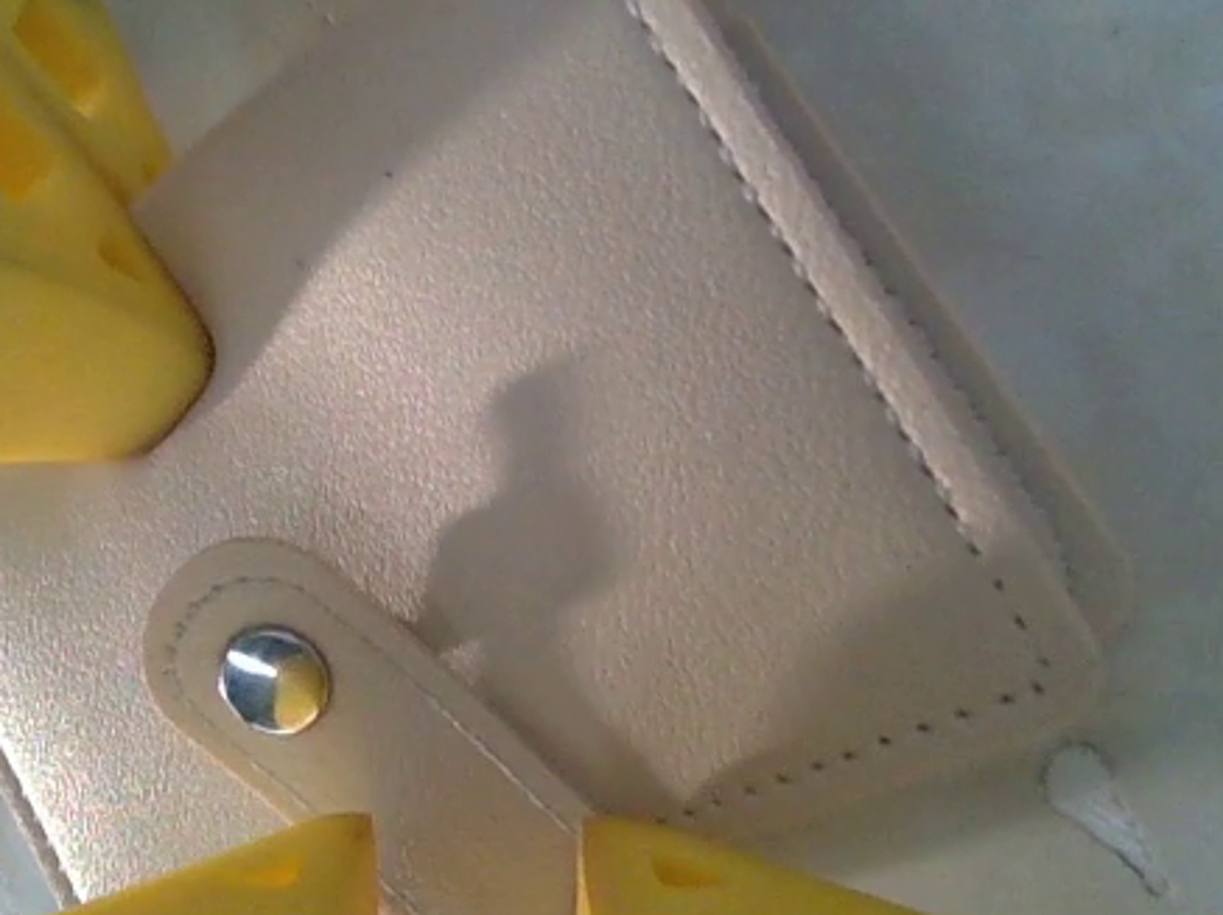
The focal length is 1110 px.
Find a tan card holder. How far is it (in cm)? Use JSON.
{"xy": [645, 505], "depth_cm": 8.3}
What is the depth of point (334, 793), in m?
0.098
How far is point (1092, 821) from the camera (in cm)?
8.5
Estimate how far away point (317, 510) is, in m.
0.097
